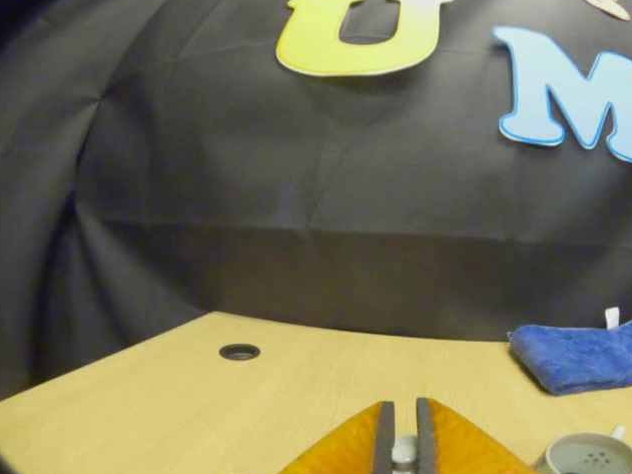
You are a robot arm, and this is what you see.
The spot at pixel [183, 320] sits 59.6 centimetres from the camera.
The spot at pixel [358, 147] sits 51.5 centimetres from the camera.
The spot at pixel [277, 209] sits 54.2 centimetres from the camera.
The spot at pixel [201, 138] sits 57.0 centimetres from the camera.
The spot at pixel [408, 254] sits 49.2 centimetres from the camera.
